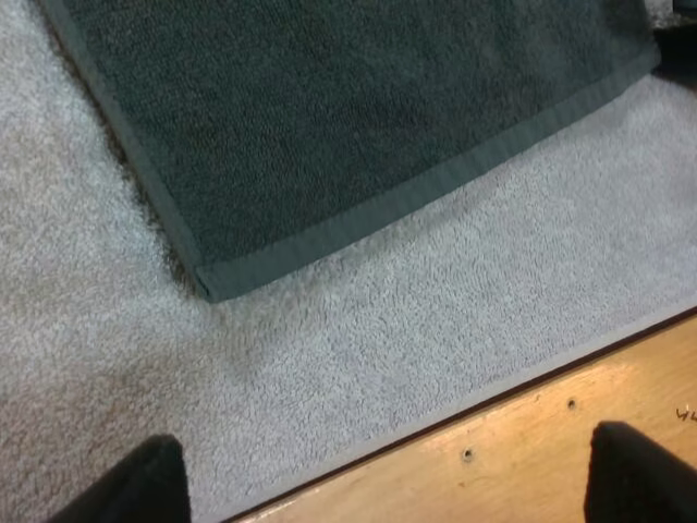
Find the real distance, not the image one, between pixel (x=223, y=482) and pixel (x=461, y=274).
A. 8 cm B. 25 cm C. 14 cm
C.
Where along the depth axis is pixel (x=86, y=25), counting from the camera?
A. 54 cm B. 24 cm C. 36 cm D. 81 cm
B.
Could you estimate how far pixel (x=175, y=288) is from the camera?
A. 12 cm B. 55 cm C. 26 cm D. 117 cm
C.
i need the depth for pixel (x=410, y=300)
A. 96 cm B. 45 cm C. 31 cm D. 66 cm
C.
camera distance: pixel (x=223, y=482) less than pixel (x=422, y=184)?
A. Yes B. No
A.
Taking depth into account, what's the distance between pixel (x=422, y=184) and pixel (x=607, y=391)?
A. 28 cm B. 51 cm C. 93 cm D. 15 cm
D.
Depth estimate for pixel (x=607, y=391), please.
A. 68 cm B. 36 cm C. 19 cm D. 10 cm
B.
